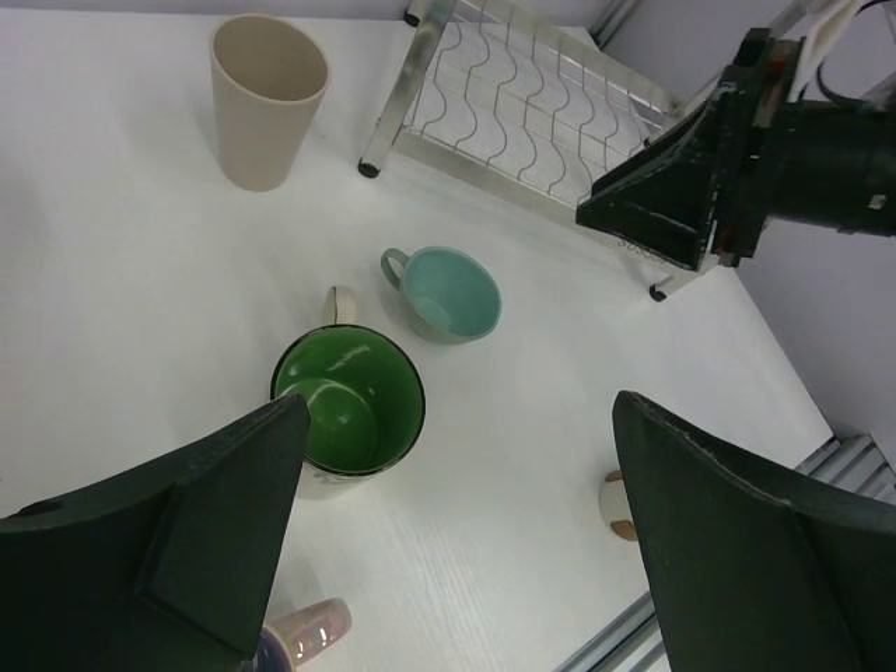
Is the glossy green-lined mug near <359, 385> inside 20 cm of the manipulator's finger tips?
nope
